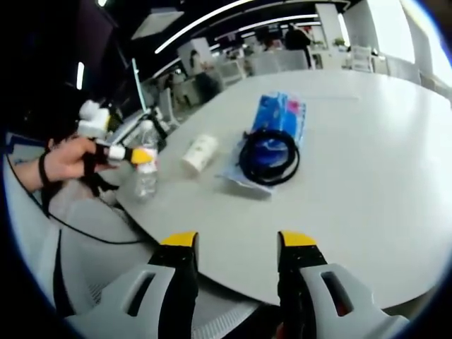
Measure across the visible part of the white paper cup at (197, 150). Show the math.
Physical size ≈ 5.2 cm
Endpoints: (190, 145), (210, 159)
Apparent size = √((210 − 190)² + (159 − 145)²) = 24 px
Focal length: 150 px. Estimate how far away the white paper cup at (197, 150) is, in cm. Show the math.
Depth = focal length × physical size ÷ apparent size = 150 × 5.2 ÷ 24 = 32.5 cm
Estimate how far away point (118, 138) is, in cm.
41.2
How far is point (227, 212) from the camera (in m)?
0.227
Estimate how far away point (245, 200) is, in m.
0.232
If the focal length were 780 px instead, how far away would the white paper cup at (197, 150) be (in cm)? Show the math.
Depth = focal length × physical size ÷ apparent size = 780 × 5.2 ÷ 24 = 169.0 cm
